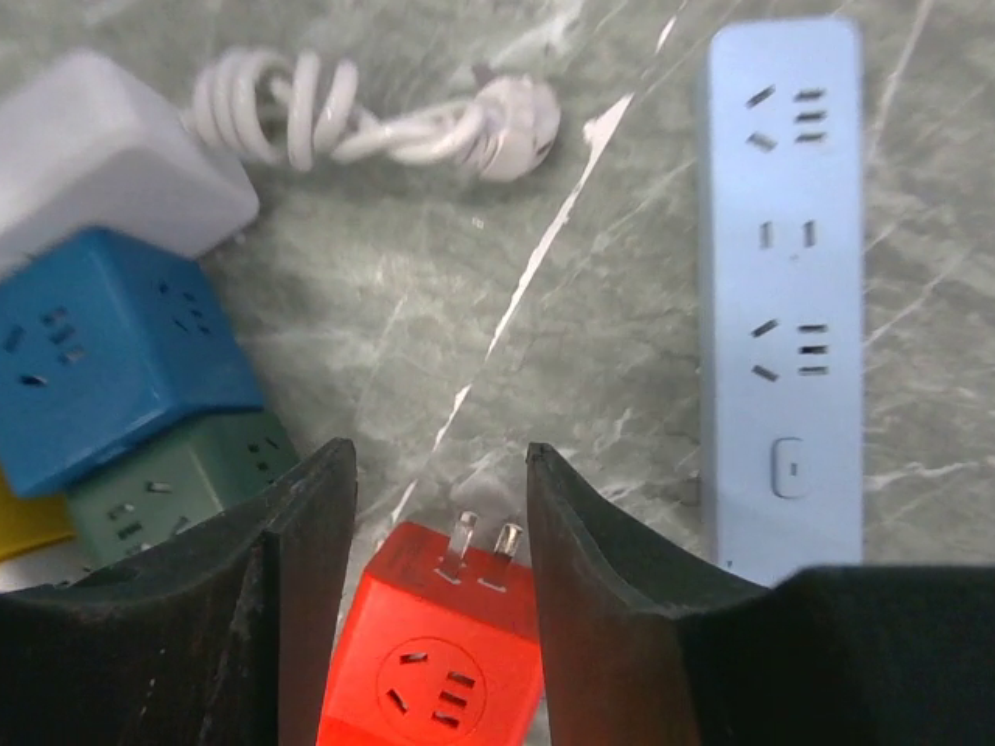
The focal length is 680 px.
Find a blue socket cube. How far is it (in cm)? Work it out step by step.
Location: (97, 353)
Edges: (55, 248), (137, 443)
Size in the image = √((137 - 55)² + (443 - 248)²) = 212 px
Real size ≈ 6.0 cm
Depth = focal length × real size / size in the image = 680 × 6.0 / 212 = 19.2 cm
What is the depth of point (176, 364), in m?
0.19
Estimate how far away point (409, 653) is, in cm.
18.8
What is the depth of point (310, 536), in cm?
10.5
